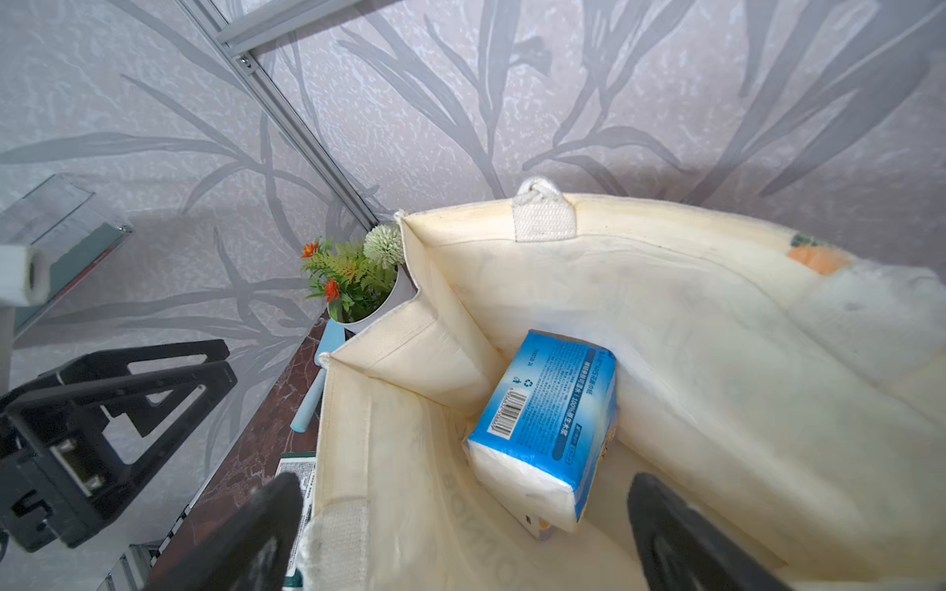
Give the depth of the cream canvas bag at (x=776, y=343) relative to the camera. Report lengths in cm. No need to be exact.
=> Roughly 16 cm.
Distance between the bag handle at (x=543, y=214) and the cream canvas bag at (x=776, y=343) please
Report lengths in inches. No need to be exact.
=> Roughly 5 in.
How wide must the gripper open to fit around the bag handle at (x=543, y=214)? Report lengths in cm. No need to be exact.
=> Close to 3 cm.
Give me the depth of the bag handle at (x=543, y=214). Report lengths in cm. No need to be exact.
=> Estimated at 20 cm.
